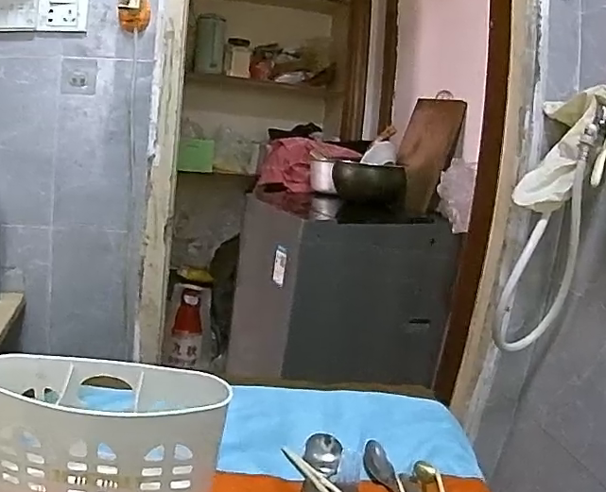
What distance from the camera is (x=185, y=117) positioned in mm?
2269

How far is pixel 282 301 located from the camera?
1520 mm

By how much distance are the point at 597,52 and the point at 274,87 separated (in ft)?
4.871

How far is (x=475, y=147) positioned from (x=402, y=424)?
1.126 m

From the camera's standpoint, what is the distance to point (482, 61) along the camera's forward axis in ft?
5.120

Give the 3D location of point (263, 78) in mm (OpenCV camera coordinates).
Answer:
(-132, -674, 2279)

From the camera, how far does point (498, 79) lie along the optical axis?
120.6 cm

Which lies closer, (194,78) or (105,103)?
(105,103)

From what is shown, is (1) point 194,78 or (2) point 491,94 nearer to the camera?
(2) point 491,94

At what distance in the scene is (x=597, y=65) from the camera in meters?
1.084

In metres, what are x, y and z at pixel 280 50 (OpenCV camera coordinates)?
(-0.058, -0.804, 2.307)

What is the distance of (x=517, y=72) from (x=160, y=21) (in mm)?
726

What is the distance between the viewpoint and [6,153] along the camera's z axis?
0.882 meters

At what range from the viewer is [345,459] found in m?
0.577

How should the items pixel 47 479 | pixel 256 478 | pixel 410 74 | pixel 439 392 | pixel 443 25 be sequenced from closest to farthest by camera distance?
1. pixel 47 479
2. pixel 256 478
3. pixel 439 392
4. pixel 443 25
5. pixel 410 74

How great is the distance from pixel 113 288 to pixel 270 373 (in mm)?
690

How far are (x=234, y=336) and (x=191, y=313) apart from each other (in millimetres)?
197

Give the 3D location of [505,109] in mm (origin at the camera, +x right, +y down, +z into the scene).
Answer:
(447, -302, 1185)

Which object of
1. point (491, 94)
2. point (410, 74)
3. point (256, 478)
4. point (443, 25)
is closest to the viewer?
point (256, 478)

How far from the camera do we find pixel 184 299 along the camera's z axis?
6.466 ft

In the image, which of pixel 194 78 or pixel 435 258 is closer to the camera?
pixel 435 258

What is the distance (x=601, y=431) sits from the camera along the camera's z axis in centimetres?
98.1

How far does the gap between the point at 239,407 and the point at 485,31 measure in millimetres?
1371
